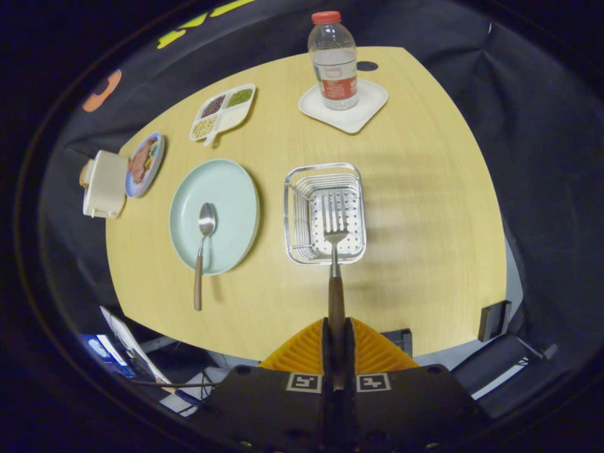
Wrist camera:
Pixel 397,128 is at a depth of 26.2 cm.
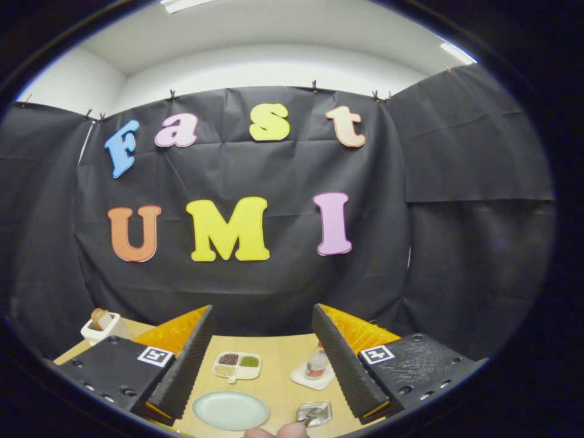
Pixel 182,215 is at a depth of 76.5 cm.
